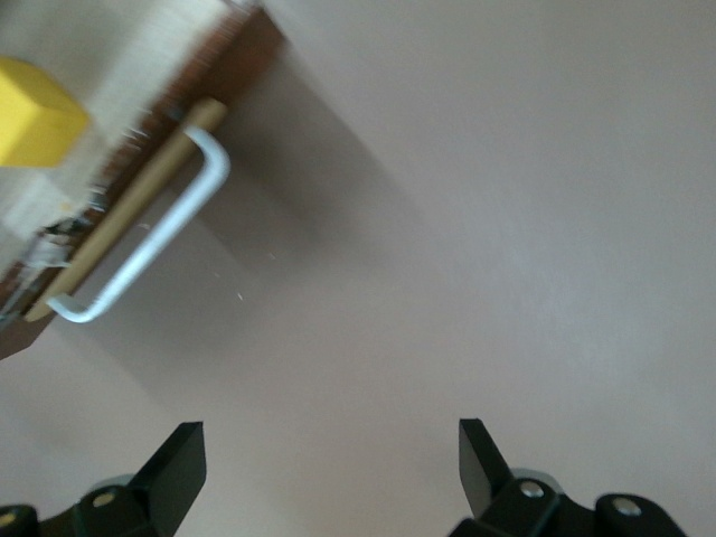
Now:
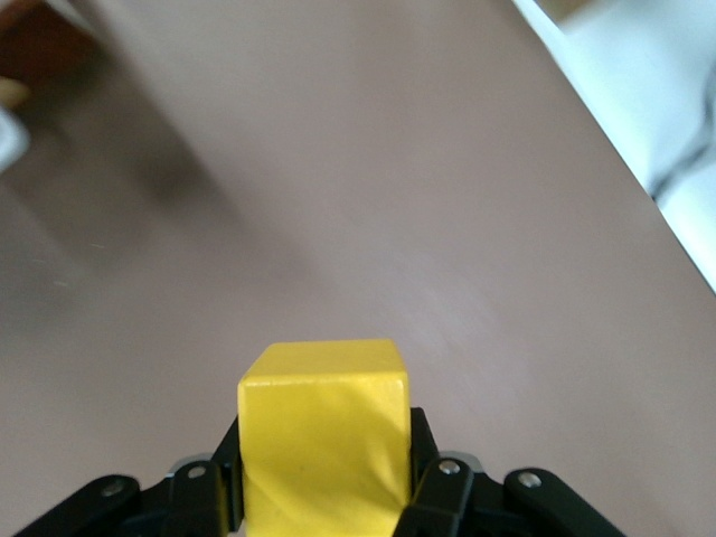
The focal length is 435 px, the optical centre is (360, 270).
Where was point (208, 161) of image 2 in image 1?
[382, 154]
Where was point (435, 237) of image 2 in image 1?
[654, 217]
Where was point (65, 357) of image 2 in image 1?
[251, 368]
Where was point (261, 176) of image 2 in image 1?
[442, 164]
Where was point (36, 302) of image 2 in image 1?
[220, 316]
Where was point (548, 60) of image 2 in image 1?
out of view
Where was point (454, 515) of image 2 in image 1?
on the gripper
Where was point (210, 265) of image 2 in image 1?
[391, 268]
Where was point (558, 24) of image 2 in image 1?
out of view
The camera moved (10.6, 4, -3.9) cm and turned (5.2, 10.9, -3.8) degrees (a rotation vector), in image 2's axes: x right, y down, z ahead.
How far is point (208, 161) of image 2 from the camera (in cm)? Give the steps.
Same point in image 1: (382, 154)
Lens distortion: small
With the camera's turn undone = (382, 154) rotated by (-5.2, -10.9, 3.8) degrees = (306, 194)
Parallax in x = 306 − 208 = 98 px
Pixels from centre = 306 − 360 = -54 px
Depth = (focal length × move right − pixels from centre × move ahead) ÷ parallax = (435 × 10.6 − (-54) × (-3.9)) ÷ 98 = (4611 − 210.6) ÷ 98 = 4400.4 ÷ 98 = 44.9 cm
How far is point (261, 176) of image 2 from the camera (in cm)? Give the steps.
Same point in image 1: (442, 164)
Lens distortion: small
With the camera's turn undone = (442, 164) rotated by (-5.2, -10.9, 3.8) degrees = (363, 209)
Parallax in x = 363 − 261 = 102 px
Pixels from centre = 363 − 360 = 3 px
Depth = (focal length × move right − pixels from centre × move ahead) ÷ parallax = (435 × 10.6 − 3 × (-3.9)) ÷ 102 = (4611 − (-11.7)) ÷ 102 = 4622.7 ÷ 102 = 45.3 cm
